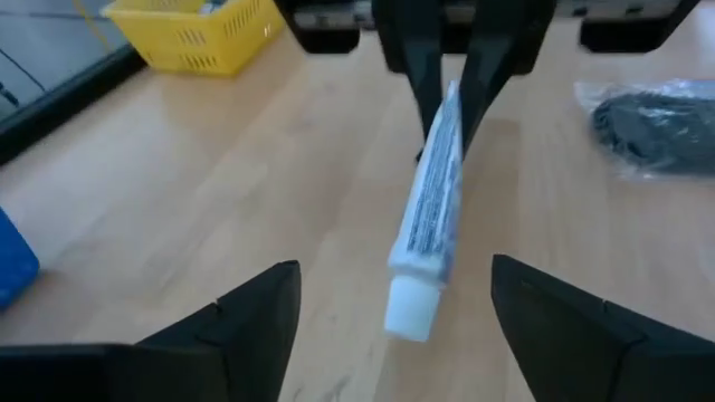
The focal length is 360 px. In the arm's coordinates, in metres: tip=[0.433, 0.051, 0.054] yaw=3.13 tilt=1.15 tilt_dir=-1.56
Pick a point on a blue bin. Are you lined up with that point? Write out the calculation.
Blue bin: at (18, 260)
Spot straight below the gripper: (394, 349)
Error right in the picture ~ -0.187 m
Error up in the picture ~ 0.045 m
Picture right, in the arm's axes = (cos(yaw), sin(yaw)) = (cos(3.13), sin(3.13)) = (-1.000, 0.012)
Picture up, in the arm's axes = (-sin(yaw), cos(yaw)) = (-0.012, -1.000)
Move = error right * picture right + error up * picture up = -0.187 * (-1.000, 0.012) + 0.045 * (-0.012, -1.000) = (0.186, -0.047) m
Goal = tip + move = (0.433, 0.051) + (0.186, -0.047) = (0.619, 0.004) m
Length of the move = sqrt(0.186**2 + (-0.047)**2) = 0.192 m
Lined up (within 0.02 m)? 0.192 >= 0.02, so no
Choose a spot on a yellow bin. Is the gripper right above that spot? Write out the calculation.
Yellow bin: at (187, 40)
Spot straight below the gripper: (394, 349)
Error right in the picture ~ -0.156 m
Error up in the picture ~ 0.245 m
Picture right, in the arm's axes = (cos(yaw), sin(yaw)) = (cos(3.13), sin(3.13)) = (-1.000, 0.012)
Picture up, in the arm's axes = (-sin(yaw), cos(yaw)) = (-0.012, -1.000)
Move = error right * picture right + error up * picture up = -0.156 * (-1.000, 0.012) + 0.245 * (-0.012, -1.000) = (0.153, -0.247) m
Goal = tip + move = (0.433, 0.051) + (0.153, -0.247) = (0.586, -0.196) m
Length of the move = sqrt(0.153**2 + (-0.247)**2) = 0.291 m
Lined up (within 0.02 m)? 0.291 >= 0.02, so no
